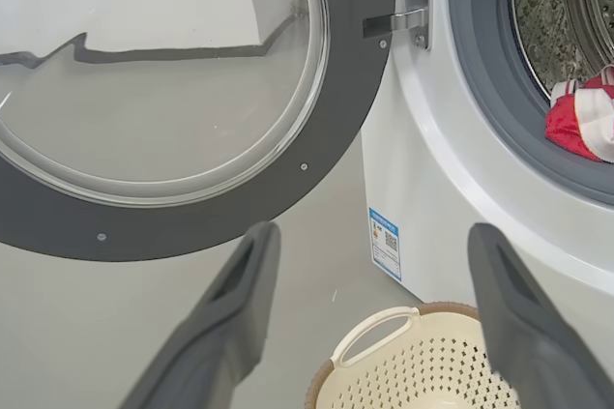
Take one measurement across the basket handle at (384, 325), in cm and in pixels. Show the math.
Physical size ≈ 10.4 cm
Edge pixels: (331, 360), (413, 307)
Size in pixels = √((413 - 331)² + (360 - 307)²) = 98 px
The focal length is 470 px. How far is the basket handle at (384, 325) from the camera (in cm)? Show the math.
Distance = focal length × physical size / size in pixels = 470 × 10.4 / 98 = 49.9 cm
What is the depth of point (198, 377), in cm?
7.0
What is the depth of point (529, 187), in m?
0.463
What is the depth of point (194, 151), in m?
0.427
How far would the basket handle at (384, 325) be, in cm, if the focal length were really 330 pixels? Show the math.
Distance = focal length × physical size / size in pixels = 330 × 10.4 / 98 = 35.0 cm
